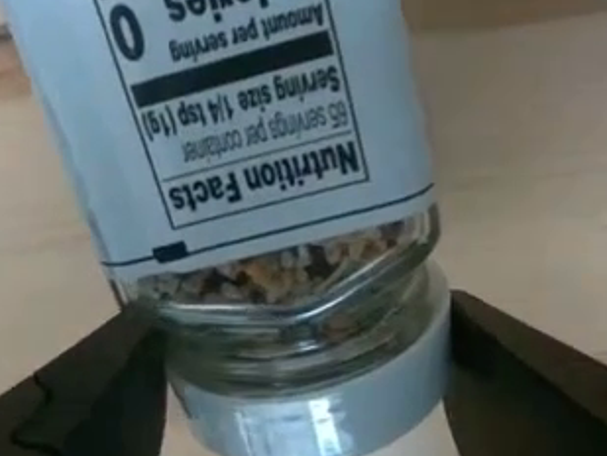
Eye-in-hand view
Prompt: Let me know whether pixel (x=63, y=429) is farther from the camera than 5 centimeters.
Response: yes

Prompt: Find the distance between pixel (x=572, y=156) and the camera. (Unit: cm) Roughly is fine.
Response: Looks like 12 centimeters.

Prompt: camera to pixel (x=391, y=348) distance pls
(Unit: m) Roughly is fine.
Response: I'd say 0.09 meters.

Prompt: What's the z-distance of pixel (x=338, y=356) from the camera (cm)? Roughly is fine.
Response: Depth: 8 centimeters.

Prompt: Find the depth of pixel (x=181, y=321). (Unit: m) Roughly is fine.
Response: It's roughly 0.08 meters from the lens.

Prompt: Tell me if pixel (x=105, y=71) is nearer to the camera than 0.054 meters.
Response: no

